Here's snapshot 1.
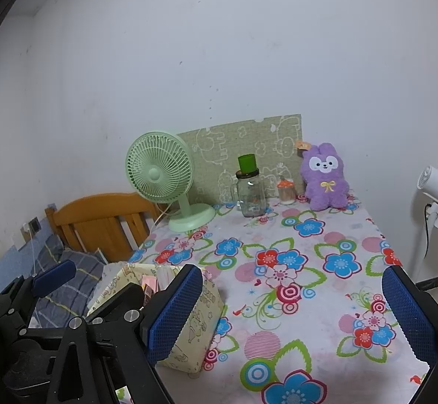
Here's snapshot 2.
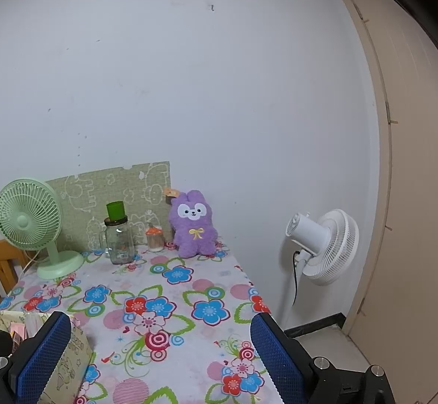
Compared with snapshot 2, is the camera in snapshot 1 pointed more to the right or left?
left

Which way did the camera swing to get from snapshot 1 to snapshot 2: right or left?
right

